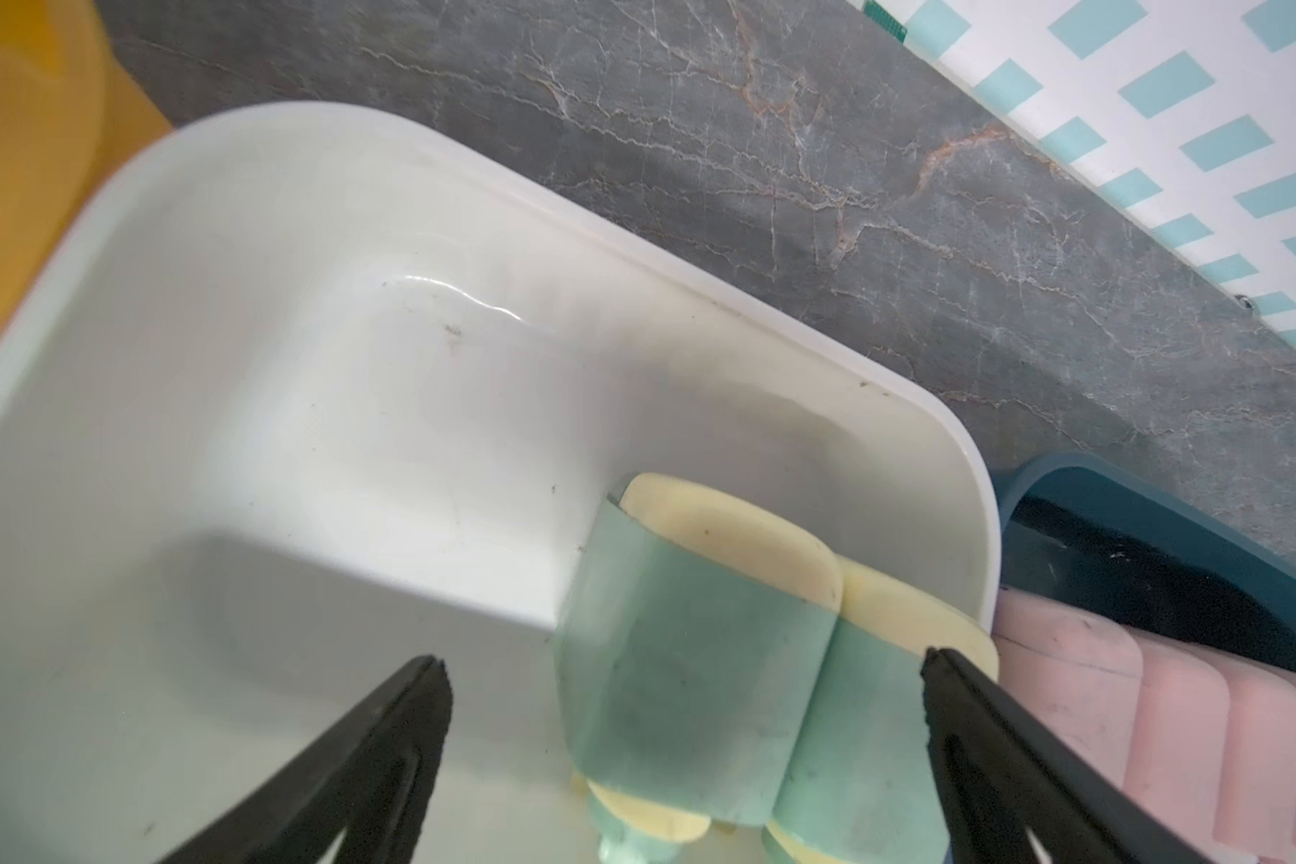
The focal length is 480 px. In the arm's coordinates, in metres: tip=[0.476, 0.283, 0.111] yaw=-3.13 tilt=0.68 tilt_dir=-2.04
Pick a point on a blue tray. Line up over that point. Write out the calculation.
Blue tray: pixel (1111, 547)
Where the gripper would land: (662, 668)
Gap right in the picture ≈ 0.287 m
Gap up in the picture ≈ 0.007 m
Picture right, in the arm's axes = (cos(yaw), sin(yaw)) = (cos(-3.13), sin(-3.13)) = (-1.000, -0.012)
Picture up, in the arm's axes = (-sin(yaw), cos(yaw)) = (0.012, -1.000)
Move = gap right · picture right + gap up · picture up = 0.287 · (-1.000, -0.012) + 0.007 · (0.012, -1.000) = (-0.287, -0.010) m
Goal = tip + move = (0.476, 0.283) + (-0.287, -0.010) = (0.189, 0.273) m
Distance to move = √((-0.287)² + (-0.010)²) = 0.287 m
Lined up before moving (within 0.02 m)? 0.287 ≥ 0.02, so no
